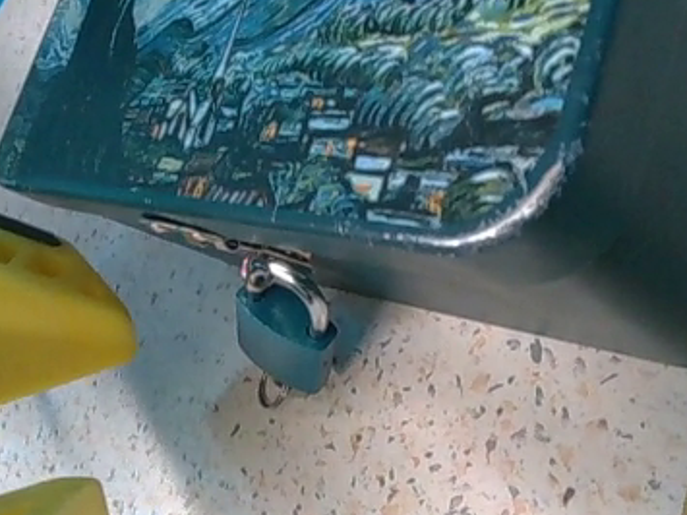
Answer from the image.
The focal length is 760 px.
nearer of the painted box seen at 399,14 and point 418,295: The painted box seen at 399,14.
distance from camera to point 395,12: 10 cm.
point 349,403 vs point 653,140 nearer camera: Point 653,140.
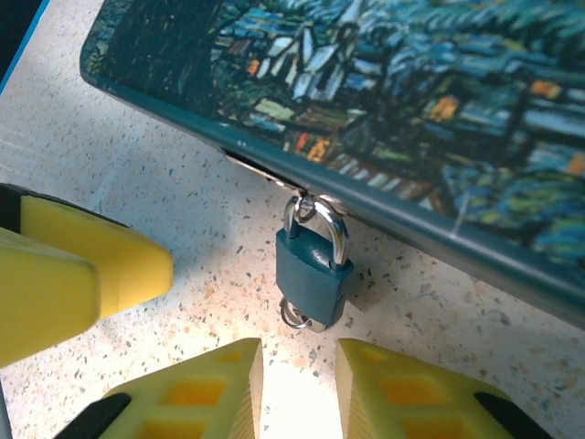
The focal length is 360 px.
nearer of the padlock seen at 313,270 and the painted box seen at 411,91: The painted box.
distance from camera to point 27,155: 33 cm.
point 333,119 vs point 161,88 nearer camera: Point 333,119.
